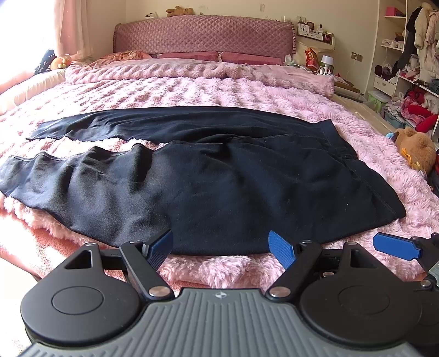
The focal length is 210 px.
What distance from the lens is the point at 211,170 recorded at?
0.325 m

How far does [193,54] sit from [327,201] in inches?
78.02

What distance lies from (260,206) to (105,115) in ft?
1.670

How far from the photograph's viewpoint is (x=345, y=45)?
1.637 meters

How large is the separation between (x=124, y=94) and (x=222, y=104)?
380 millimetres

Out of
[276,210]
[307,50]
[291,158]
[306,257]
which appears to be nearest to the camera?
[306,257]

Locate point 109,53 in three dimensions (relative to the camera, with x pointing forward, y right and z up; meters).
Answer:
(1.736, -1.284, 1.482)

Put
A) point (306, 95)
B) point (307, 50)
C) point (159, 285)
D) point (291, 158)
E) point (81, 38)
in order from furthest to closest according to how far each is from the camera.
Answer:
point (307, 50), point (81, 38), point (306, 95), point (291, 158), point (159, 285)

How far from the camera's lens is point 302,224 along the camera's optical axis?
248mm

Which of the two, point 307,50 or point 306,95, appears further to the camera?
point 307,50

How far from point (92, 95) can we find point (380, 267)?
96.8 centimetres

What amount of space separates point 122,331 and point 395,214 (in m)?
0.364

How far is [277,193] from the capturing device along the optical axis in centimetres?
28.7

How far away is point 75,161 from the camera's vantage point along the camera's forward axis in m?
0.330

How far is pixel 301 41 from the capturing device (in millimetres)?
1614

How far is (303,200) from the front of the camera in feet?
0.903

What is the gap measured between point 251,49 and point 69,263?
2.165 m

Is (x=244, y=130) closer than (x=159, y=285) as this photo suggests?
No

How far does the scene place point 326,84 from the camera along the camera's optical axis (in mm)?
856

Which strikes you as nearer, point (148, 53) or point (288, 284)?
point (288, 284)

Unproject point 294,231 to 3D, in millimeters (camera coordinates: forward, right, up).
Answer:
(241, 92, -60)

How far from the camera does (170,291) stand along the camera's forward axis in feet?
0.202

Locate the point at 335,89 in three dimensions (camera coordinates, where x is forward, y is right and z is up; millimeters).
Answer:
(1235, 842, 691)
